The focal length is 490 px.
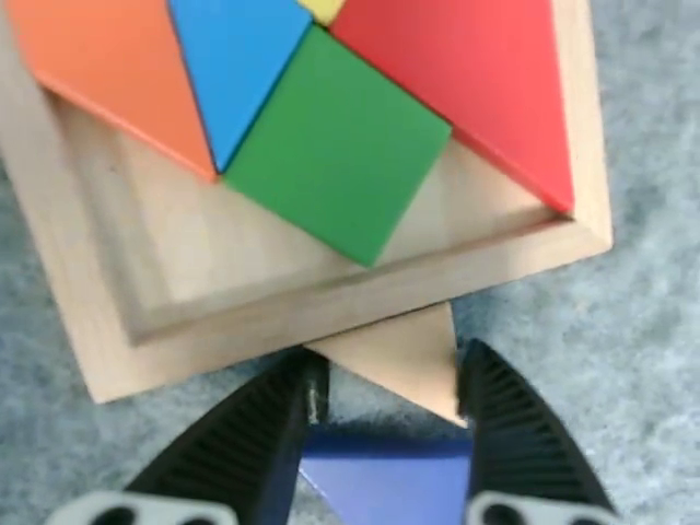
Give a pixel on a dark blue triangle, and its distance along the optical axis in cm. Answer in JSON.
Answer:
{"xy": [387, 482], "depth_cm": 12.1}

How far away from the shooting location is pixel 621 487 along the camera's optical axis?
0.15 m

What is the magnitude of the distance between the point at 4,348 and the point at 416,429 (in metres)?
0.09

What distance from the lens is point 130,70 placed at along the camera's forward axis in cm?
8.7

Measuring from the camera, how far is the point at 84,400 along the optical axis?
104mm

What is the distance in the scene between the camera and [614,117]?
12.4 cm

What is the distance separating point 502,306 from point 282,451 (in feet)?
0.22

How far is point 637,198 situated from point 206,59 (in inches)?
4.33

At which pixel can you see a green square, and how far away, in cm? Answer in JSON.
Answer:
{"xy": [339, 164], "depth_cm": 9.8}

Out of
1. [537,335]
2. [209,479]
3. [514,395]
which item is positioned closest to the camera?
[209,479]

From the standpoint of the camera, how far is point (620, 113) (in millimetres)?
125

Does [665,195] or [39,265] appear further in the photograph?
[665,195]

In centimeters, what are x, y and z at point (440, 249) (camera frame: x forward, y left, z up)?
(11.2, -1.8, 0.3)

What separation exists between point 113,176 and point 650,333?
0.462 feet

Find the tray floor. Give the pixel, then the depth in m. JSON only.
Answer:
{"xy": [220, 272], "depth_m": 0.103}

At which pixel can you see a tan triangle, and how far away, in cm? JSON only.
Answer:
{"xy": [404, 356], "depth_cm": 11.5}

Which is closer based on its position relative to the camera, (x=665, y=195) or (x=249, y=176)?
(x=249, y=176)

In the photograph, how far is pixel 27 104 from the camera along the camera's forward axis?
86 millimetres

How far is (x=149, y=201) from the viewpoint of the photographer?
0.324 ft

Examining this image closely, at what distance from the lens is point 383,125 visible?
9.9cm

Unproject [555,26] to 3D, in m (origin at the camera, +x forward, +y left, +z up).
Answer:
(0.107, -0.041, 0.051)
